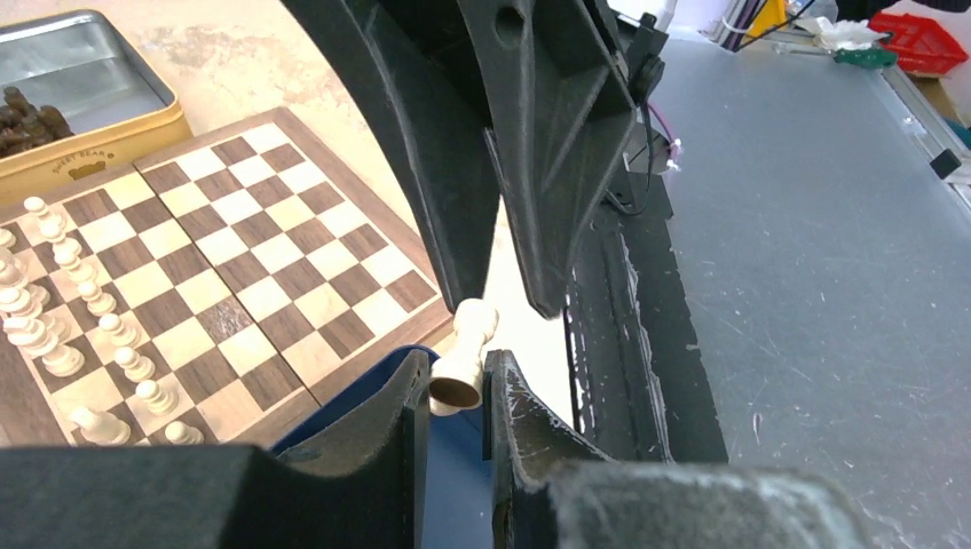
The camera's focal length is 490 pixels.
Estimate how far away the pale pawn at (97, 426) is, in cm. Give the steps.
Actual size ~ 3.4 cm
Endpoints: (71, 421), (130, 434)
Size in the image = sqrt((130 - 71)**2 + (434 - 421)**2) = 60 px
Distance from the camera = focal length * actual size / size in the image = 490 * 3.4 / 60 = 27.8 cm
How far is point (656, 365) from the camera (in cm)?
39.9
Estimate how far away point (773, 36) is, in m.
0.763
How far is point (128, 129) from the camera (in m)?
0.400
